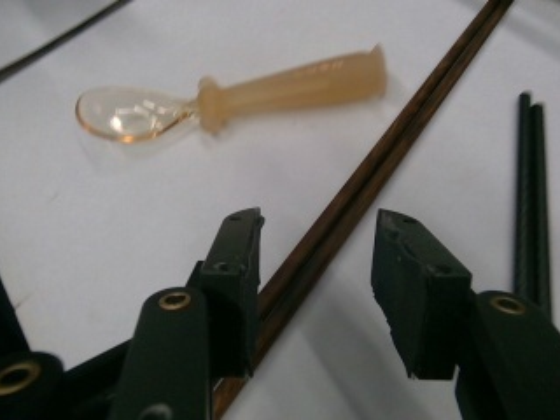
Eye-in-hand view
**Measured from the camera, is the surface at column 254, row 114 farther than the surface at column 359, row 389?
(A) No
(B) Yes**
B

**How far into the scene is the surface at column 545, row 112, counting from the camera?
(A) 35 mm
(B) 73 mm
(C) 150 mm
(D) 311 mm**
C

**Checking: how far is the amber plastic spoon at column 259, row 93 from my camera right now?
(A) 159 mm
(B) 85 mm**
A

